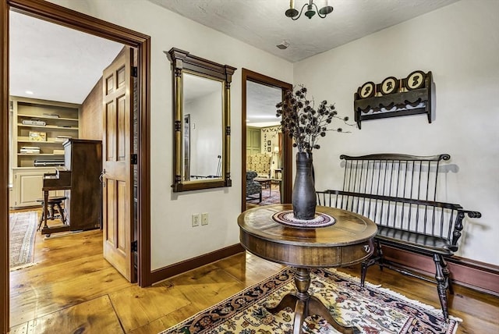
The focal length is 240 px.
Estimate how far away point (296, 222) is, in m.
1.423
